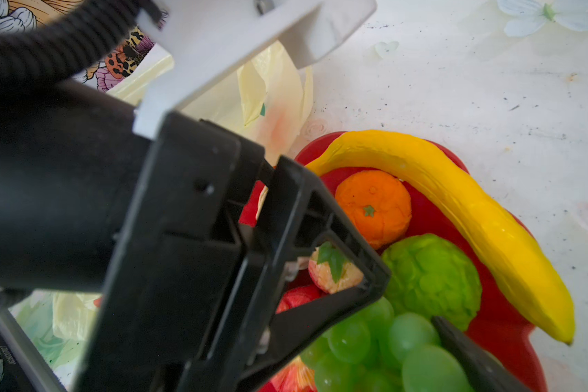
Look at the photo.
the red plate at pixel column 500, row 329 side relative to gripper (left/right) = right
forward gap from the gripper tips along the gripper's pointing direction to the banana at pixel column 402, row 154 = 4.4 inches
the banana offset left or right of the fingertips = right: 2.8 inches
the banana up/down offset (gripper frame) = up: 1.3 inches
